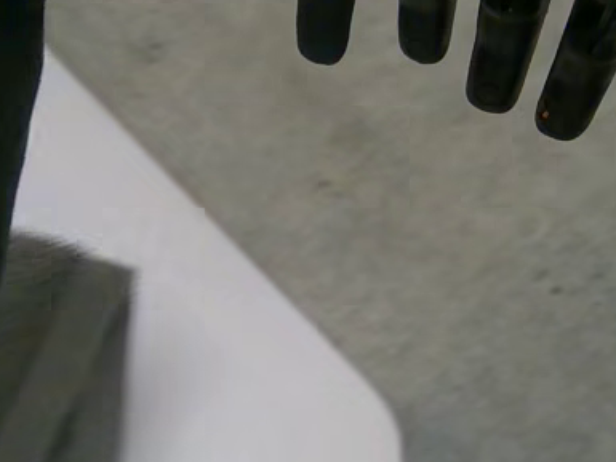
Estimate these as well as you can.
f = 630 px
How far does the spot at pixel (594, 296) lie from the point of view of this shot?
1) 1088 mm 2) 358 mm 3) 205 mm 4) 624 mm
4) 624 mm
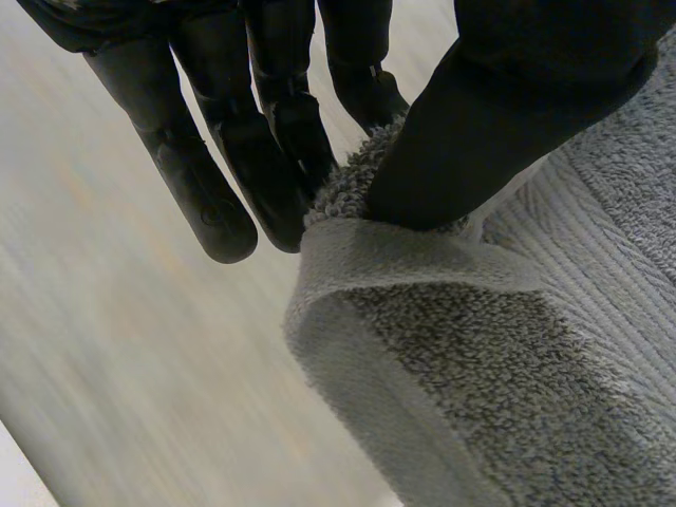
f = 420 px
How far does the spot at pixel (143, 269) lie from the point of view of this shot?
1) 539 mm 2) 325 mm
1) 539 mm
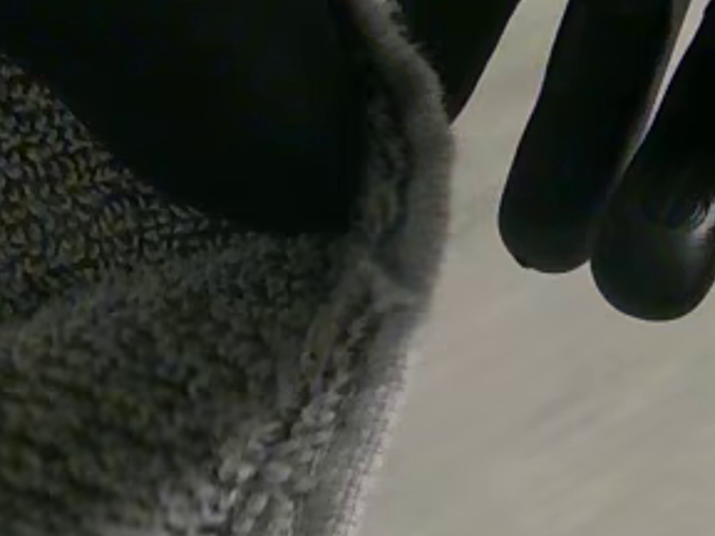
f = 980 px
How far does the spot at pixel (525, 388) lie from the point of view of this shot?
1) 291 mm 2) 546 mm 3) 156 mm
2) 546 mm
